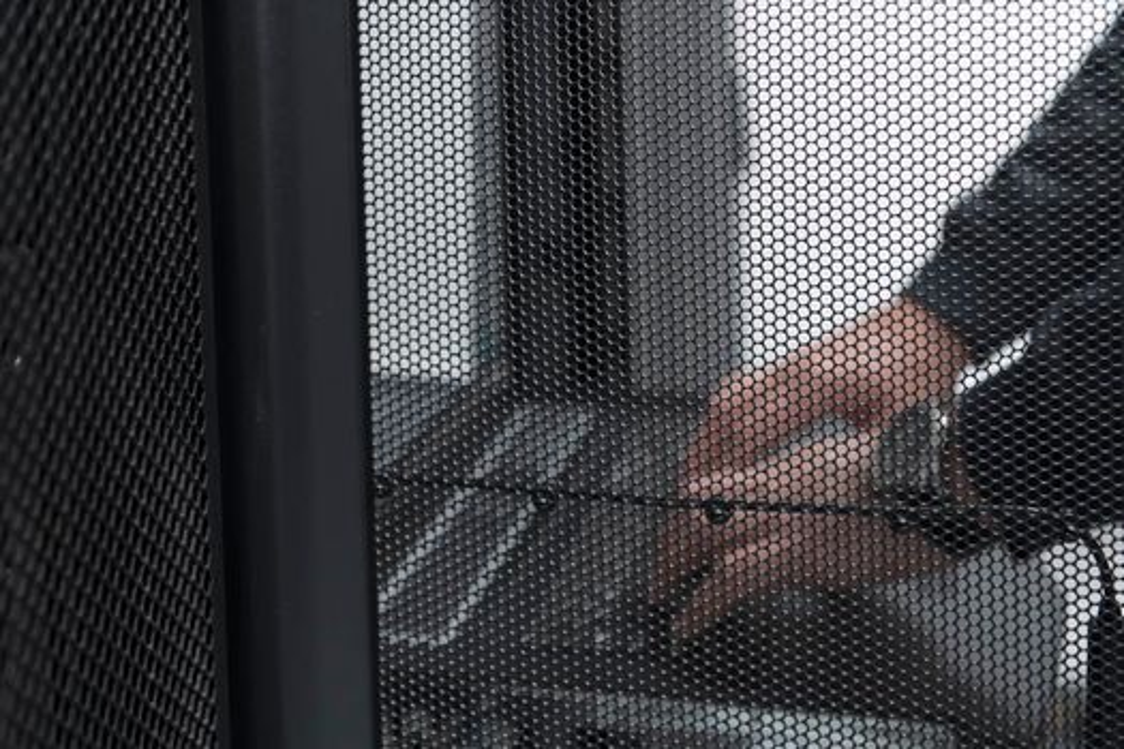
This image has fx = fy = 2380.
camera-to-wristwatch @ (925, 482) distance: 1175 millimetres
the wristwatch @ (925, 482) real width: 37 millimetres
